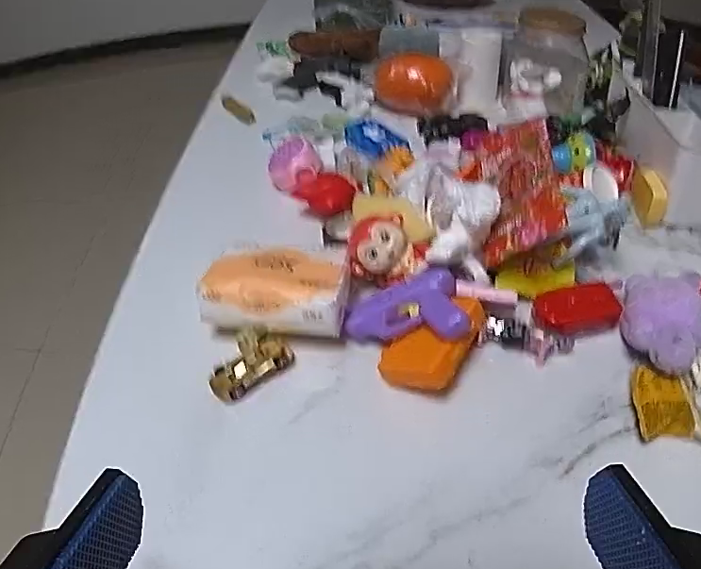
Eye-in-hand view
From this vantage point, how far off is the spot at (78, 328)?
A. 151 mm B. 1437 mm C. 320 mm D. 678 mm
B
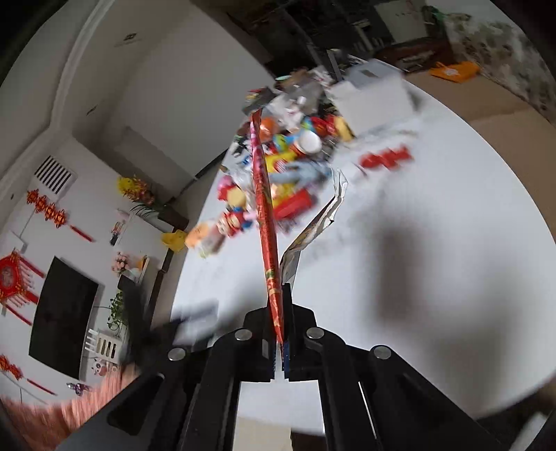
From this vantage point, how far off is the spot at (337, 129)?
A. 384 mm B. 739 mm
A
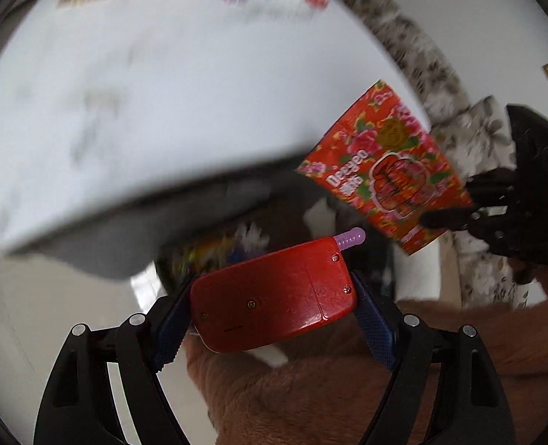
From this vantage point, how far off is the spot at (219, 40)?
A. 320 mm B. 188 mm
B
